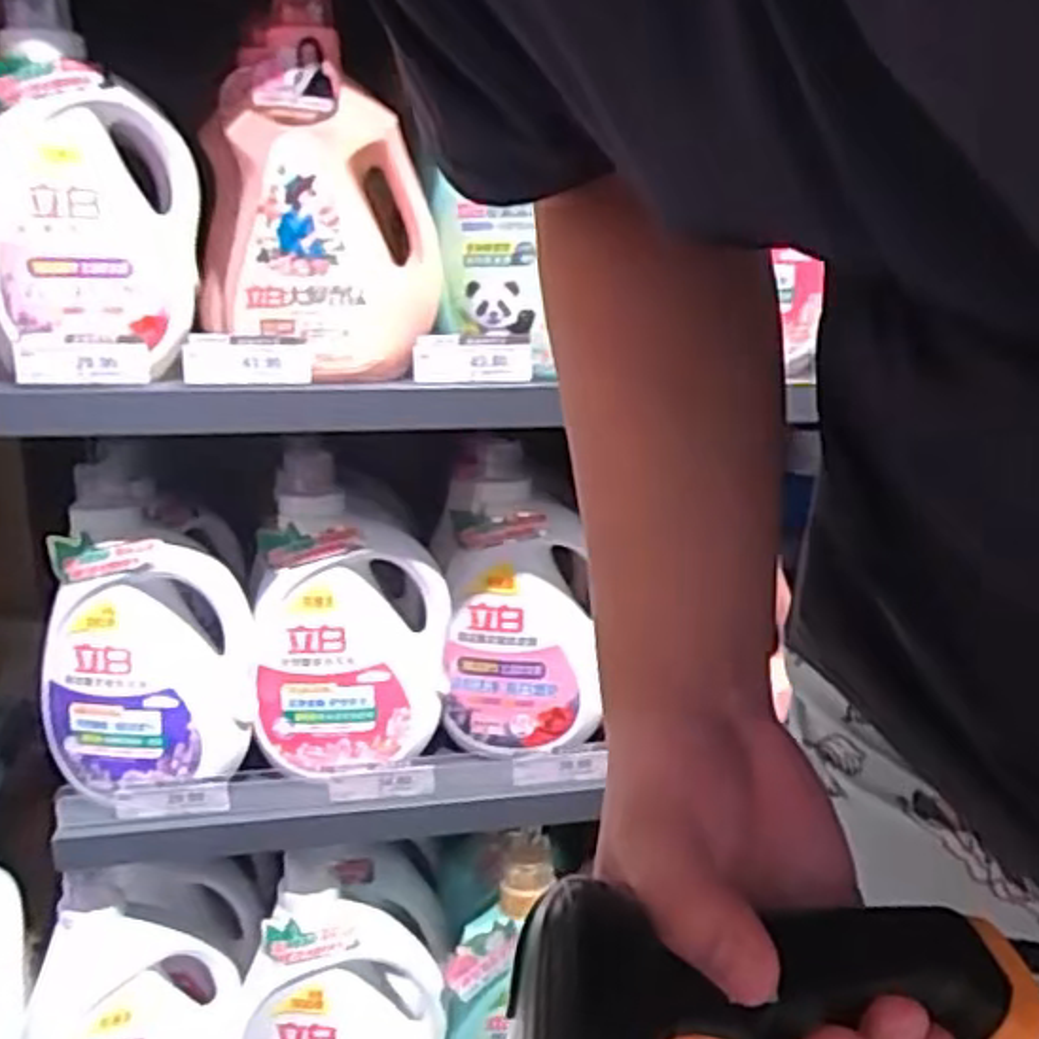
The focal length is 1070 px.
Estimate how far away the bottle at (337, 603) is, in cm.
101.6
